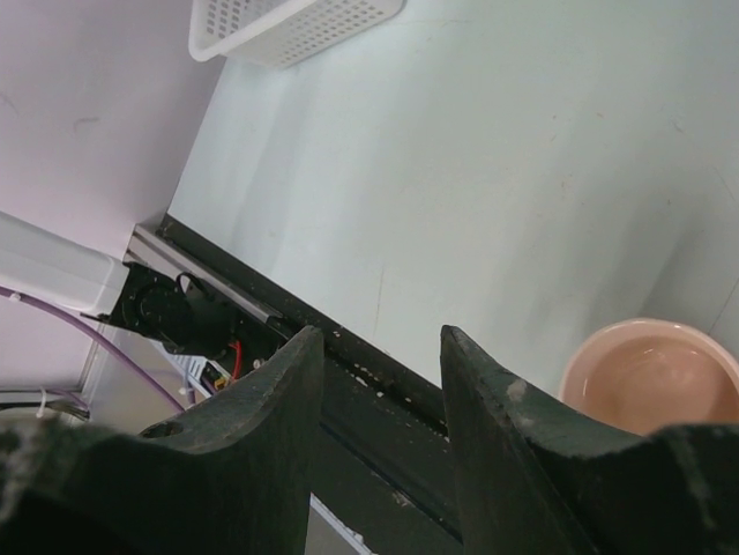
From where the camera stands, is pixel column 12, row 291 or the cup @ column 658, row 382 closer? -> The cup @ column 658, row 382, by the look of it.
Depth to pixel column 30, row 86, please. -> The depth is 0.628m.
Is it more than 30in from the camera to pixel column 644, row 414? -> no
